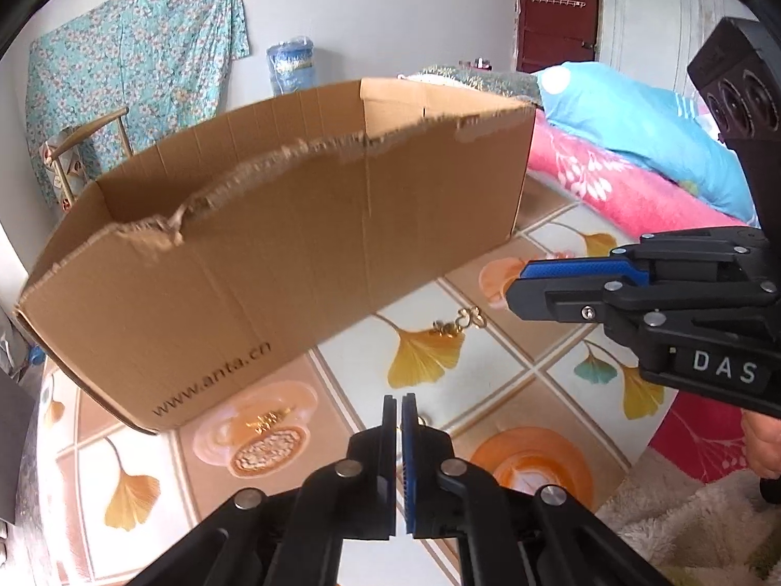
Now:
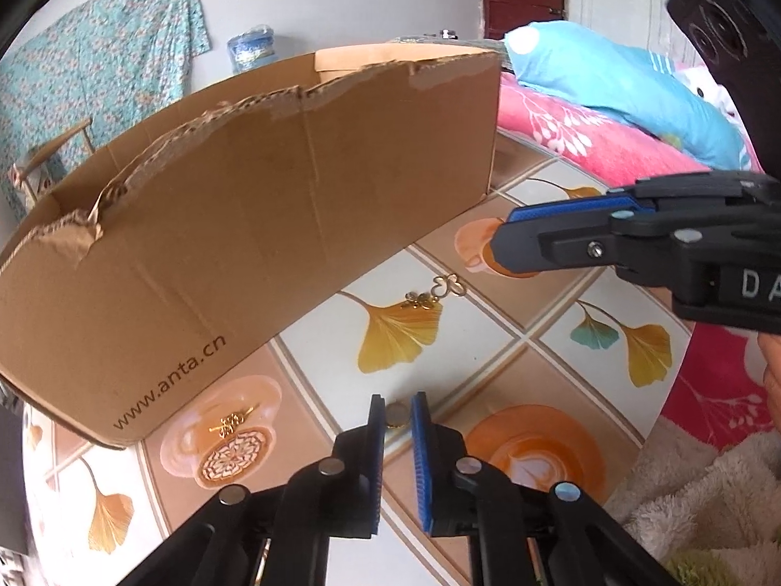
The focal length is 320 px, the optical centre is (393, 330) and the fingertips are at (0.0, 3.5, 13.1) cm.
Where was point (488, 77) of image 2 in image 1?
[522, 130]
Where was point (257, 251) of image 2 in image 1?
[312, 272]
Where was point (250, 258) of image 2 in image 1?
[305, 277]
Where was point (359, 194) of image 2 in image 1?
[403, 230]
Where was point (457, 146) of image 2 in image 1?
[489, 193]
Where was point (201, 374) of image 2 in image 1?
[244, 375]
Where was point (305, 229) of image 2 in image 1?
[353, 255]
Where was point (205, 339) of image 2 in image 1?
[253, 343]
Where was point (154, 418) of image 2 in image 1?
[192, 409]
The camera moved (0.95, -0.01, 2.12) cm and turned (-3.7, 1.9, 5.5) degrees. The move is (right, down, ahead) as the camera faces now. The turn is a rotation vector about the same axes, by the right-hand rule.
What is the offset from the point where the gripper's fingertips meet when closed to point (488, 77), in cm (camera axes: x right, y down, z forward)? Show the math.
In image 1: (522, 130)
Lens distortion: too large to triangulate
Depth by eye ≈ 13.4 cm
Right of the camera ≈ 5.4 cm
Down from the camera ≈ -14.4 cm
From the fingertips = (right, down, depth) − fingertips = (5.4, -14.4, 13.4) − (0.0, 3.5, 13.1) = (5.4, -17.9, 0.3) cm
Would closing now pinch that exact spot? no
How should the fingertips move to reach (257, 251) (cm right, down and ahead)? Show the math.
In image 1: (312, 272)
Lens distortion: too large to triangulate
Depth by eye ≈ 11.7 cm
Right of the camera ≈ -5.4 cm
Down from the camera ≈ -3.2 cm
From the fingertips = (right, down, depth) − fingertips = (-5.4, -3.2, 11.7) − (0.0, 3.5, 13.1) = (-5.4, -6.7, -1.4) cm
Would closing now pinch that exact spot? no
